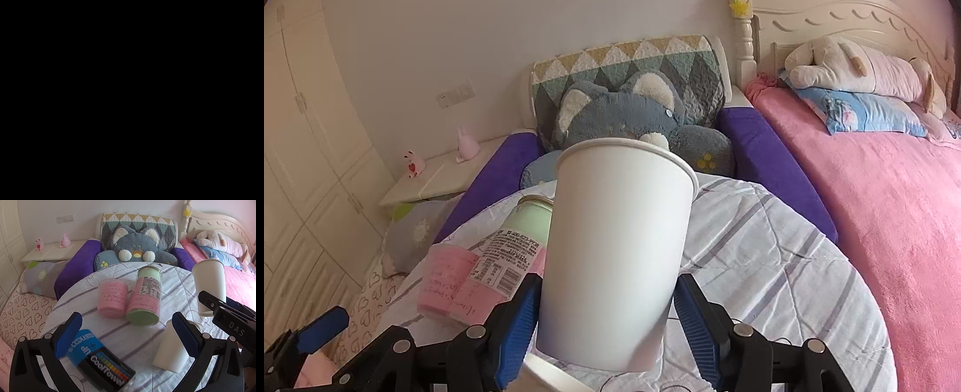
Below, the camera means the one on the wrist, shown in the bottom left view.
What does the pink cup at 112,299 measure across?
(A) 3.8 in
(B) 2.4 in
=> B
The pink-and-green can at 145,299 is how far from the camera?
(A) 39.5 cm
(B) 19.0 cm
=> B
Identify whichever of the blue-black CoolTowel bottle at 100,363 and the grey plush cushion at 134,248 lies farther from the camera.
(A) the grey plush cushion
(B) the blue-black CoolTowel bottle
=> A
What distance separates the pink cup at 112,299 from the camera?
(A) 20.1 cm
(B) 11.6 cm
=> A
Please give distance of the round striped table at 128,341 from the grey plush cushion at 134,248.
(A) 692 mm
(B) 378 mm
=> A
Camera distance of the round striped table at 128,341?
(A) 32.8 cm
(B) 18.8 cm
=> B
